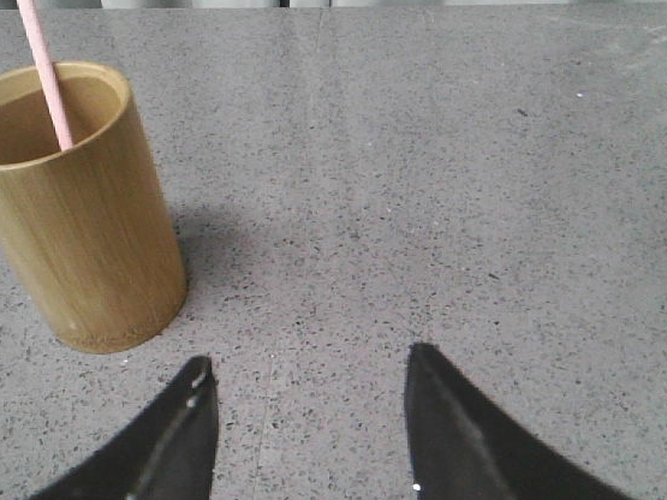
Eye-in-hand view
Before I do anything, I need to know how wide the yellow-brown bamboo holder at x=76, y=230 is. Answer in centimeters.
about 7.6 cm
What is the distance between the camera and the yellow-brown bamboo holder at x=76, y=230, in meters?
about 0.252 m
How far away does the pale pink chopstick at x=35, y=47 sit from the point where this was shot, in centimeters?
about 26.7 cm
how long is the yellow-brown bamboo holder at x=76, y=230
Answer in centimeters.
about 14.7 cm
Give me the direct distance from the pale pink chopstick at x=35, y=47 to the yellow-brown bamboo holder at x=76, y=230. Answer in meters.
about 0.086 m
